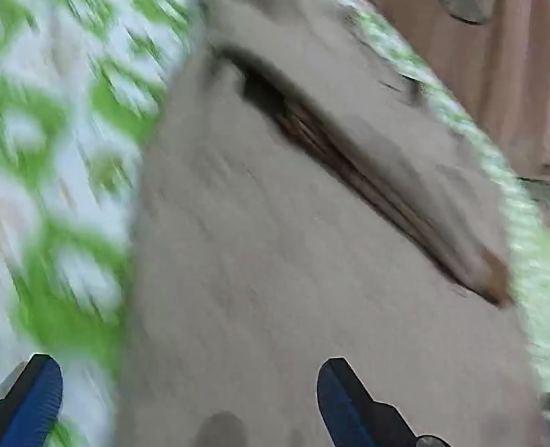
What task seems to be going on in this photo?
A beige piece of fabric seems to be being folded or spread out.
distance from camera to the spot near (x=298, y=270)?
19.1 centimetres.
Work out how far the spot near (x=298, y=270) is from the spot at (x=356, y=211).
8.4 centimetres.
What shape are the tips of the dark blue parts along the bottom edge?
Narrow with rounded ends
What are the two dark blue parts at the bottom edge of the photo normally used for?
They are used for gripping and holding things.
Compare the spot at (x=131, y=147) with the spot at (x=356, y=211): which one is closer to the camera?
The spot at (x=131, y=147).
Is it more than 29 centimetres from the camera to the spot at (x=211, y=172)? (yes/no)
No.
